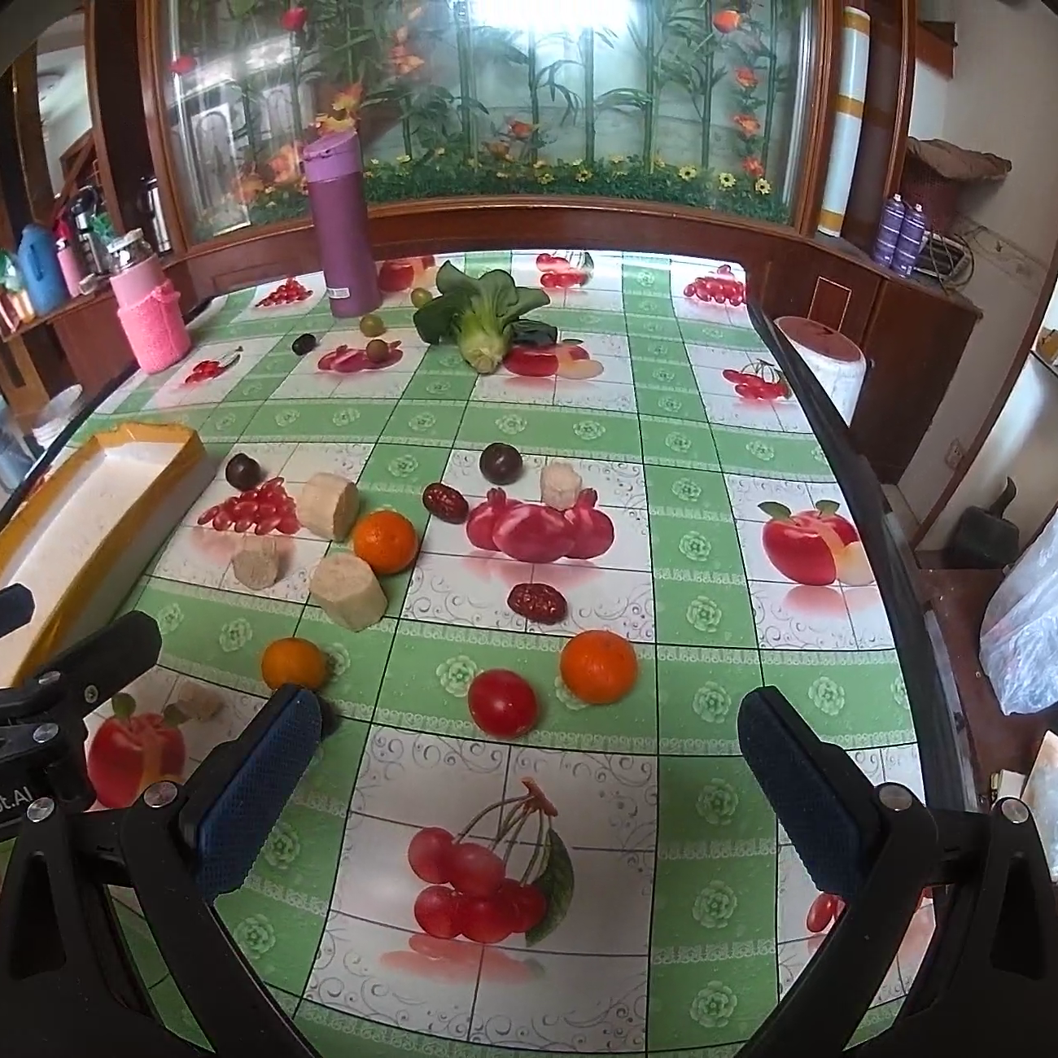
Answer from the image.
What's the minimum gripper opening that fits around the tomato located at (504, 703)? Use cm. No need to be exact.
3 centimetres
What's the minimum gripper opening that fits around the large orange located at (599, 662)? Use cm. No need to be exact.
3 centimetres
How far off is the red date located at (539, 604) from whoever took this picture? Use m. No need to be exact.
0.25 metres
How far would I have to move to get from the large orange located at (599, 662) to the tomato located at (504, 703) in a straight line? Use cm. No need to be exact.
4 centimetres
